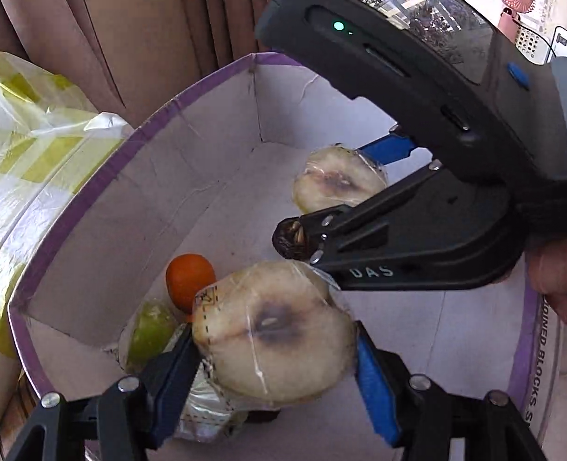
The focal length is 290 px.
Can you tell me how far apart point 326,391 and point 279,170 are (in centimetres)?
24.3

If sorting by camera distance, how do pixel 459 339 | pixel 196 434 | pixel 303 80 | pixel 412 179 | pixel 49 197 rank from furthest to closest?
pixel 303 80, pixel 459 339, pixel 49 197, pixel 196 434, pixel 412 179

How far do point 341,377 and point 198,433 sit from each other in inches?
3.52

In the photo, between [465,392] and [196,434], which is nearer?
[196,434]

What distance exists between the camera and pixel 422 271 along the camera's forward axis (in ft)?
0.260

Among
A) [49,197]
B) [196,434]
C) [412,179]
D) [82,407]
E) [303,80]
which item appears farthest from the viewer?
[303,80]

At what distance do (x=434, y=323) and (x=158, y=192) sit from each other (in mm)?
242

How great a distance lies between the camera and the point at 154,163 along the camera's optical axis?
196 millimetres

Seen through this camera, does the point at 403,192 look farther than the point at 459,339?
No

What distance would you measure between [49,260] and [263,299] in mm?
130

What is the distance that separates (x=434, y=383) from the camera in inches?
2.70

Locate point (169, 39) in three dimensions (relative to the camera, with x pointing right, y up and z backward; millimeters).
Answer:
(-278, 486, -558)

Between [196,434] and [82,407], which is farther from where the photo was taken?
[196,434]

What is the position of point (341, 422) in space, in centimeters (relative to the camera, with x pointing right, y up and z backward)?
(4.1, -12.9, -16.0)

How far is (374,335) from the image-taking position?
7.72 inches

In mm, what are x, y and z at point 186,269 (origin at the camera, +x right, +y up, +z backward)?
(-69, -27, -193)

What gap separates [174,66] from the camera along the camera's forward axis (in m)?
0.616

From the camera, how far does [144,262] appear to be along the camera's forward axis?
0.694 ft

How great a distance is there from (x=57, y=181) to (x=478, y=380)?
1.157ft

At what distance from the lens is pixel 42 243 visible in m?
0.120

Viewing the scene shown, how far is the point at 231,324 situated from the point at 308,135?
0.250 m

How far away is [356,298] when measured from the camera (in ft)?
0.700

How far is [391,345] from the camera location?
0.190 meters
